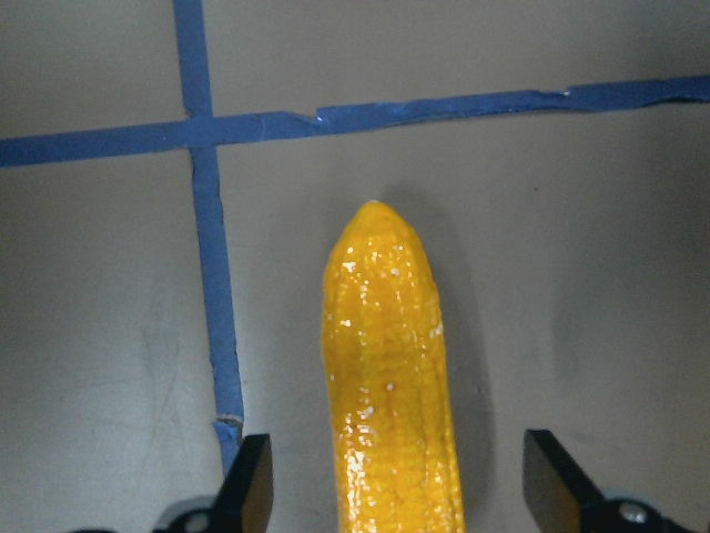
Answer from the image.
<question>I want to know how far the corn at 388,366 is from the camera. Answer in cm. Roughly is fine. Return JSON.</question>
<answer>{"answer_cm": 16}</answer>
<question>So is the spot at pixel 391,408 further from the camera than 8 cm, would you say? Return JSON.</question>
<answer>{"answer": true}</answer>
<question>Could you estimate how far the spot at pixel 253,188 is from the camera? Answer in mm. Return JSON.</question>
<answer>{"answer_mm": 183}</answer>
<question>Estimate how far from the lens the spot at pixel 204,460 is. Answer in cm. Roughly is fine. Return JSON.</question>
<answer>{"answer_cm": 19}</answer>
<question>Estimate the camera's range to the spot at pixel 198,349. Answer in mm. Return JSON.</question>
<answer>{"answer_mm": 187}</answer>
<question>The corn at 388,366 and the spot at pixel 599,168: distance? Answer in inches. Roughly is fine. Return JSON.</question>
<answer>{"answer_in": 4}</answer>
